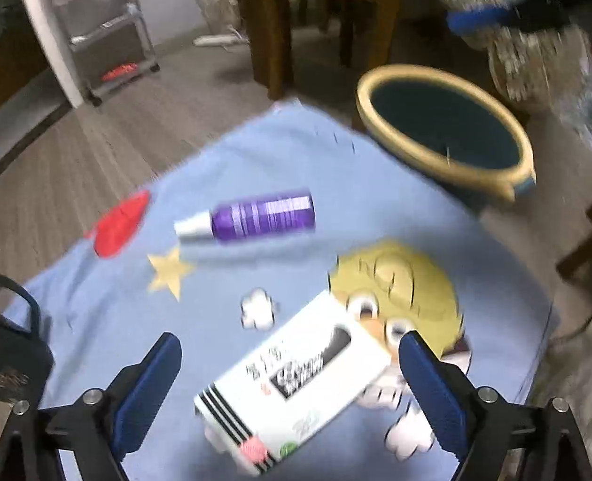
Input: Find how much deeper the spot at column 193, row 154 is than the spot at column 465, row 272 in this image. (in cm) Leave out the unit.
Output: 45.0
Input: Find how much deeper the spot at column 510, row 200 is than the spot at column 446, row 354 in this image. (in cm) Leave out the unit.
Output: 6.2
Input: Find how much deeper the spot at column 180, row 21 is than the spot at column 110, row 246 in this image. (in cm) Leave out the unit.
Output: 84.3
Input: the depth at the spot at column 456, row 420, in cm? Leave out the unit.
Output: 5.9
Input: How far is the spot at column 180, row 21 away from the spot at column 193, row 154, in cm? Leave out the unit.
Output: 106.4
